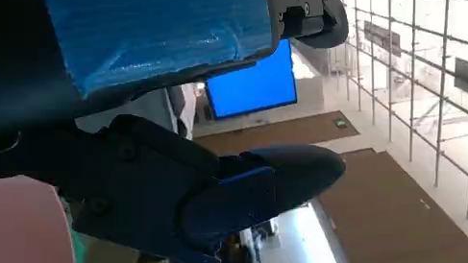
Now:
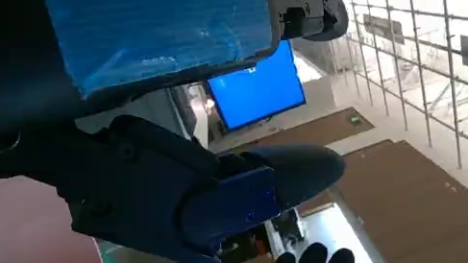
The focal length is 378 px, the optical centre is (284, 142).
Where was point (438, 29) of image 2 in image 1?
[435, 47]
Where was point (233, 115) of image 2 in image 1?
[222, 104]
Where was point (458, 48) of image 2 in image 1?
[452, 69]
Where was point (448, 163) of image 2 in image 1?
[425, 180]
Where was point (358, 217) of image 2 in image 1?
[330, 219]
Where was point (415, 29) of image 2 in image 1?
[413, 44]
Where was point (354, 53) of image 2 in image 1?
[349, 57]
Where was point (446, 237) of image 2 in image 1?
[413, 252]
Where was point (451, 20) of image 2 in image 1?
[449, 41]
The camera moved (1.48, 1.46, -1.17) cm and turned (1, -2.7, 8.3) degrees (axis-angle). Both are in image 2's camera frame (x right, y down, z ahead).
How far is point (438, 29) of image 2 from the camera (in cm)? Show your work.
Same point in image 1: (435, 47)
Lens distortion: small
Corrected for the turn = (435, 47) rotated by (-1, 2.7, -8.3) degrees = (440, 30)
Disparity in x = 440 - 438 = 2 px, too small to triangulate
Estimated depth ≈ 372.8 cm
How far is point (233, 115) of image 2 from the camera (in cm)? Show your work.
Same point in image 1: (222, 104)
Lens distortion: small
Corrected for the turn = (222, 104) rotated by (-1, 2.7, -8.3) degrees = (236, 119)
Disparity in y = 119 - 115 = 4 px, too small to triangulate
Estimated depth ≈ 147.5 cm
